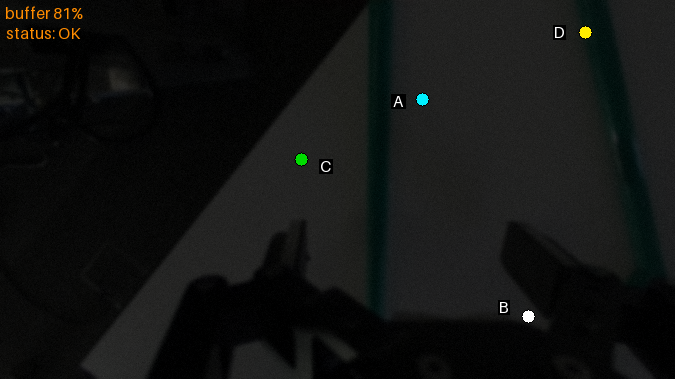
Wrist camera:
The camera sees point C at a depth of 6.6 inches.
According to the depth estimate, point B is 6.9 inches from the camera.
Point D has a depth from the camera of 5.2 inches.
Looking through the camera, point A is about 5.9 inches away.
